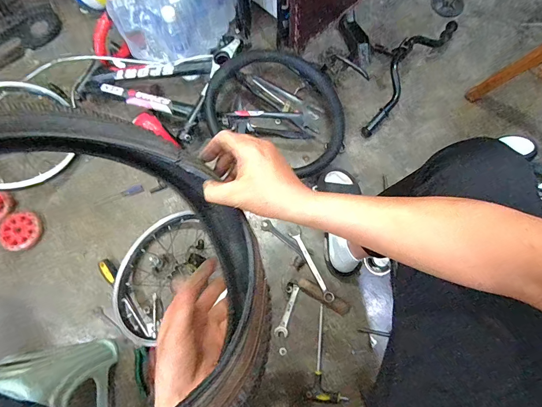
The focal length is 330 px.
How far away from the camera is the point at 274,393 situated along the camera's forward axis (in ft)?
2.449

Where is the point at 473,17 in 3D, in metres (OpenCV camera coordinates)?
(0.659, -0.603, 1.025)

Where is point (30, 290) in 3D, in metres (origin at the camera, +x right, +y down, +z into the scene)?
(-0.592, 0.215, 0.838)

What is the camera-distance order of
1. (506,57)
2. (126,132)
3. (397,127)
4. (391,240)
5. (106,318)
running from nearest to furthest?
(391,240), (126,132), (106,318), (397,127), (506,57)

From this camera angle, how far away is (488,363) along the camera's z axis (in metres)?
0.346

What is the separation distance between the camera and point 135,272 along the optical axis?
0.827 metres

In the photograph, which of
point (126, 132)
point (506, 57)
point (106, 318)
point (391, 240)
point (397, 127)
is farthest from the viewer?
point (506, 57)

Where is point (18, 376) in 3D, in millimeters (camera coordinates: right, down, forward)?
(-441, 304, 596)

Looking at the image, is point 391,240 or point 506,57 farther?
point 506,57

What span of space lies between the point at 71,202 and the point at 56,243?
0.111 metres

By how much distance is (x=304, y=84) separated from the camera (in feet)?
3.171

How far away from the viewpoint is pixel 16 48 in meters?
1.047

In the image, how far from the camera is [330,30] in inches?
40.24

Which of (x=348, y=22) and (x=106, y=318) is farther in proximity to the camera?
(x=348, y=22)

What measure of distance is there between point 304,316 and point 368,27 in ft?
2.971

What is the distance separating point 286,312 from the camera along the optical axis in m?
0.796

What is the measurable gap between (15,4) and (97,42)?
16.15 inches

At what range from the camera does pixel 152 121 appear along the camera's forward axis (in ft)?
2.716

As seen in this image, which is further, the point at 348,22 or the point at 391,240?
the point at 348,22

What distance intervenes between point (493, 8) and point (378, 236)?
1157 mm

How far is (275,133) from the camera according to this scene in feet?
3.089

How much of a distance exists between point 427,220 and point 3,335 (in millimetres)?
980

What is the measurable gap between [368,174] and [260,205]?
0.622m
